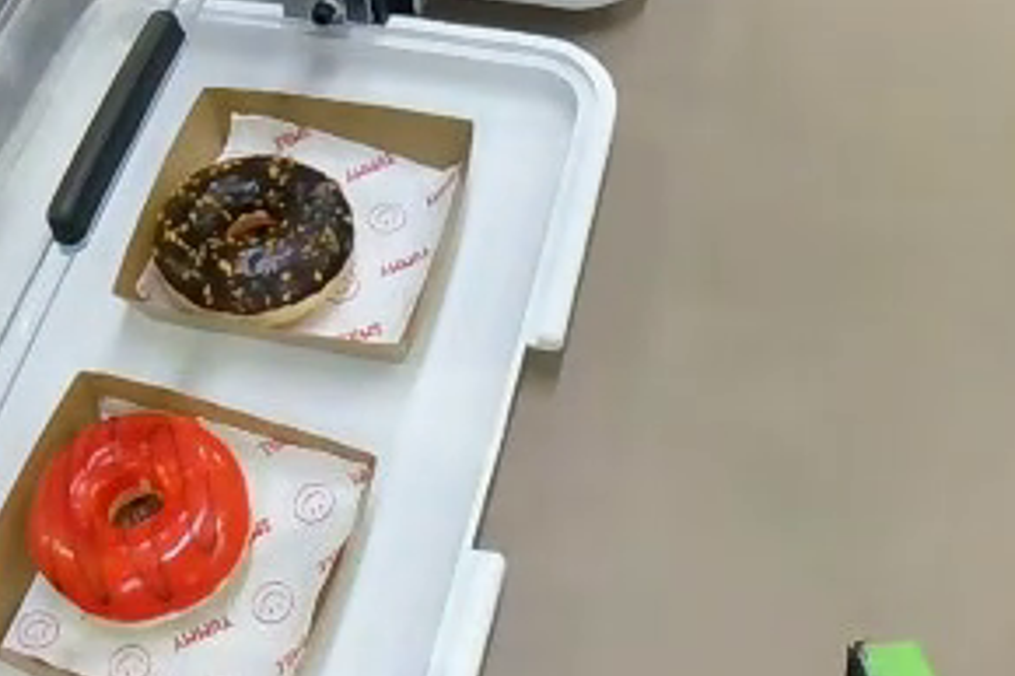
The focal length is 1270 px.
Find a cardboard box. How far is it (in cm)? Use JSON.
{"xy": [432, 138], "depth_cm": 61.0}
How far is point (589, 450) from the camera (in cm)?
54.2
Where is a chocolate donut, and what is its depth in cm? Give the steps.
Position in the image: (260, 232)
Edge pixels: (158, 216), (350, 255)
Size in the image = sqrt((350 - 158)^2 + (255 - 216)^2) = 196 px
Physical size: about 9.1 cm
Depth = focal length * physical size / size in the image = 1270 * 9.1 / 196 = 59.0 cm
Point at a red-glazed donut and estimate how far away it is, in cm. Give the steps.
Position in the image: (145, 502)
Edge pixels: (29, 518), (250, 518)
Size in the image = 250 - 29 = 221 px
Physical size: about 9.1 cm
Depth = focal length * physical size / size in the image = 1270 * 9.1 / 221 = 52.3 cm
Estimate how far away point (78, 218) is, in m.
0.38
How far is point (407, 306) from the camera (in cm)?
58.0
